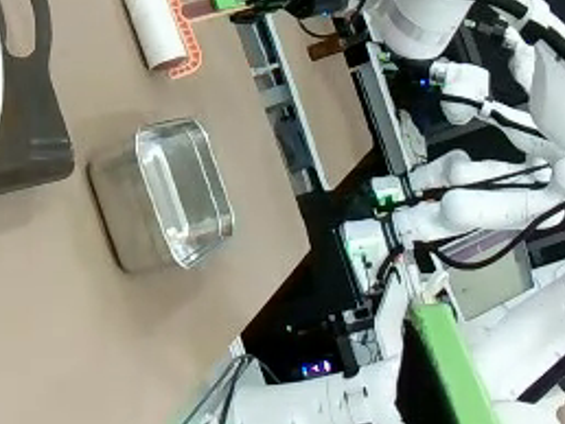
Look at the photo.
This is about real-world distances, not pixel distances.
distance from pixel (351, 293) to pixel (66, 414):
162 cm
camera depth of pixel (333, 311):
212 cm
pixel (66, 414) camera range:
53 cm
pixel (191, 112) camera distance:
94 cm
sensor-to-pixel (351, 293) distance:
211 cm
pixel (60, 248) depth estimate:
58 cm
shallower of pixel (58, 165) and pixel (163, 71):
Pixel (58, 165)
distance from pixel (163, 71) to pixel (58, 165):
34 cm
